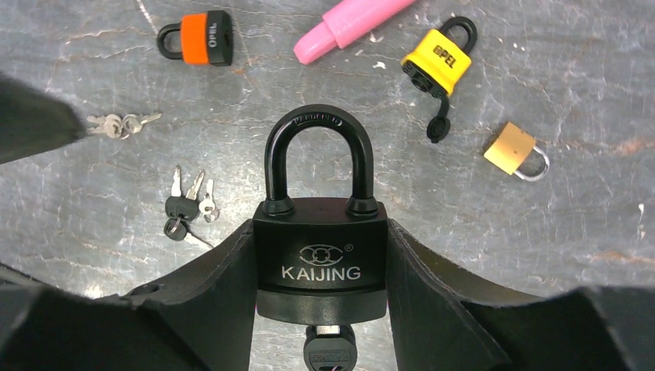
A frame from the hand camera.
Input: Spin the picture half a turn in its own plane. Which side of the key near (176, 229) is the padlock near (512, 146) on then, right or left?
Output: Left
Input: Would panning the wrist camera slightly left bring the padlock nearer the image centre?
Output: No
